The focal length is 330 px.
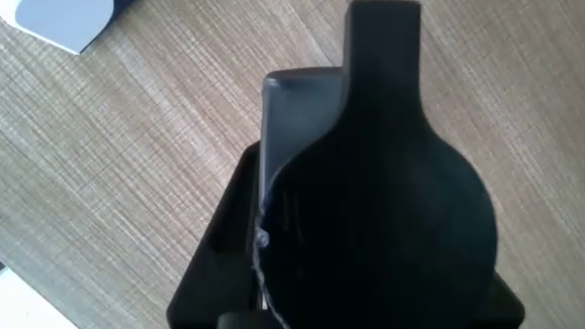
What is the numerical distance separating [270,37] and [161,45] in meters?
0.053

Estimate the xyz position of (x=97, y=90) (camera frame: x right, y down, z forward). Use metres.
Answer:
(-0.095, -0.036, 0.160)

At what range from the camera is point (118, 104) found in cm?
16.2

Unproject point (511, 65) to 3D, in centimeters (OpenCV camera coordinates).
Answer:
(11.3, -5.1, 17.1)

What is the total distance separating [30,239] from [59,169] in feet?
0.137

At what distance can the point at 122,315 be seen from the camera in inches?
7.06

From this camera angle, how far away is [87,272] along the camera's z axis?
0.174 metres

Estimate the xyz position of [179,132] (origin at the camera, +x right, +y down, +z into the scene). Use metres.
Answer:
(-0.057, -0.016, 0.166)

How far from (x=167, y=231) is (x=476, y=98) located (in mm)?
176

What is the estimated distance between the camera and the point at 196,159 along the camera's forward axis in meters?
0.168

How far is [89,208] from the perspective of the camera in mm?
169

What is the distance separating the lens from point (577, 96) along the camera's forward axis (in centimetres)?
17.5

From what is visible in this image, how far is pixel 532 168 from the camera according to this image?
0.180m

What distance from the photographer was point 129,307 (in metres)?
0.179

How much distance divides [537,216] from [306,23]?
165mm

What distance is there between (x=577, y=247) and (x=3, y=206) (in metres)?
0.314

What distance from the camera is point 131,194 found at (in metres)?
0.169

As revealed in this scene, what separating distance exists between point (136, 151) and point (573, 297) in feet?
0.855
